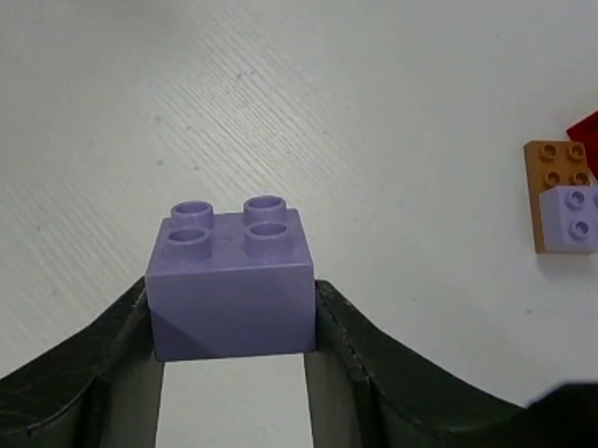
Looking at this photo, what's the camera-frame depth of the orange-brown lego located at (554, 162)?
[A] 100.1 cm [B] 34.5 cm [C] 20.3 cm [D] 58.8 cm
[B]
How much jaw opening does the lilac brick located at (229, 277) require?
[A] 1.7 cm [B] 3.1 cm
[B]
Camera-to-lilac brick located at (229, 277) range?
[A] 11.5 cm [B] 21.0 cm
[A]
